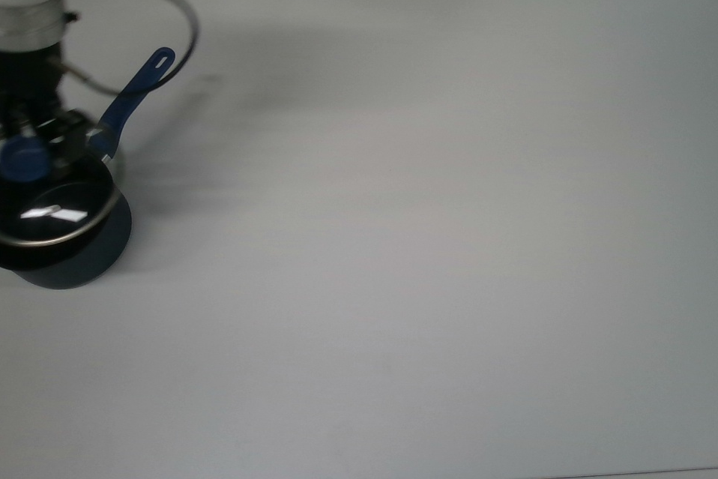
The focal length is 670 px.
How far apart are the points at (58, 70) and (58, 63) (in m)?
0.008
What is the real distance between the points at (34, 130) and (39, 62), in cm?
8.5
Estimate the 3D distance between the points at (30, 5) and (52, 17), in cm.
2.6
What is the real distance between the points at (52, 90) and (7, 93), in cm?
3.7
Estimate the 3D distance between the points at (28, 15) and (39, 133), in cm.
14.5
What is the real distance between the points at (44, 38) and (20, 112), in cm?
10.0
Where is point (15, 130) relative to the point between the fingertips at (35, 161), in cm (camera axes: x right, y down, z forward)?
-1.6, -3.2, -1.0
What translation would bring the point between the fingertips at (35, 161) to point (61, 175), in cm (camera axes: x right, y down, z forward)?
3.8, 1.6, -1.9
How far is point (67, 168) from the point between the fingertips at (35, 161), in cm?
4.7
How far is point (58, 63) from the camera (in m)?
0.63
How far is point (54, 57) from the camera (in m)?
0.62
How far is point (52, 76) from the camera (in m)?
0.63
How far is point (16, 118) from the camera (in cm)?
71.7
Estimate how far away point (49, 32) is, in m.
0.59
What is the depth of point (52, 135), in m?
0.68
